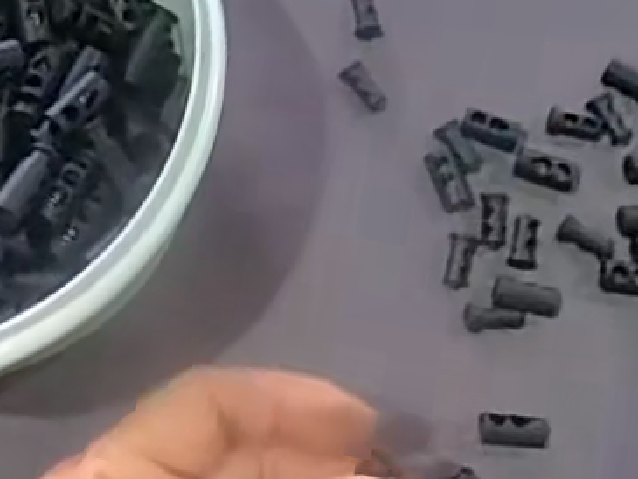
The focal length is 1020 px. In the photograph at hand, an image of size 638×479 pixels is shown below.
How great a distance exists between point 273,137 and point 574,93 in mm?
96

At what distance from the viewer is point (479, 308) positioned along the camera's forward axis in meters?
0.309

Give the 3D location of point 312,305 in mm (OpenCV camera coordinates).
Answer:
(-2, 20, 313)

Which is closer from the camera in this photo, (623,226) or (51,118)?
(51,118)

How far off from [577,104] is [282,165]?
0.095 meters

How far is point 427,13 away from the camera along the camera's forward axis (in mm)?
333

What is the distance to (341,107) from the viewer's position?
1.063ft

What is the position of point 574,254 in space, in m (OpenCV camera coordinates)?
(0.078, 0.005, 0.318)

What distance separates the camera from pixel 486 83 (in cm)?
32.8

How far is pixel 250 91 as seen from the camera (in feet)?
1.047

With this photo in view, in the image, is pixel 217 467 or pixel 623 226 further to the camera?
pixel 623 226

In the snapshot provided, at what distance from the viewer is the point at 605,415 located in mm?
307

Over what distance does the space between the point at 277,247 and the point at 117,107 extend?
0.220ft

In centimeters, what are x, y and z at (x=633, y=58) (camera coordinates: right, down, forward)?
(10.0, -5.8, 33.1)

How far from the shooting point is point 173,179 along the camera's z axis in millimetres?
241

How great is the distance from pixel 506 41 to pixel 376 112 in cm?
4.9

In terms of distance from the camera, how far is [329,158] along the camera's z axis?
0.321 metres

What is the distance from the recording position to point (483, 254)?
12.42 inches

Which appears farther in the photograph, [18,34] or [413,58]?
[413,58]

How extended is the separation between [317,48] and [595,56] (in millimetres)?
88

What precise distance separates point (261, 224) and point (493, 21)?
0.101 m
